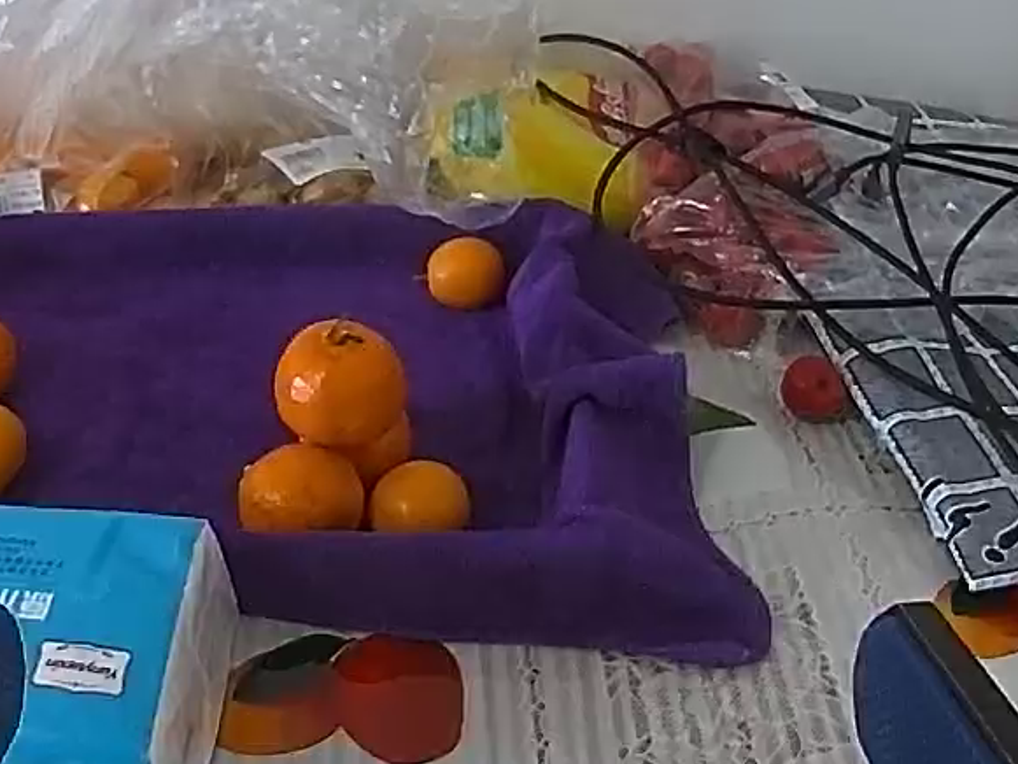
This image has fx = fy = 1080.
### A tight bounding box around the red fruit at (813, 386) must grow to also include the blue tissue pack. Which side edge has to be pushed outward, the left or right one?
left

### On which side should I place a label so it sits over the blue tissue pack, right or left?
left

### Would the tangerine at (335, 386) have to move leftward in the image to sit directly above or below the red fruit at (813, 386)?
no

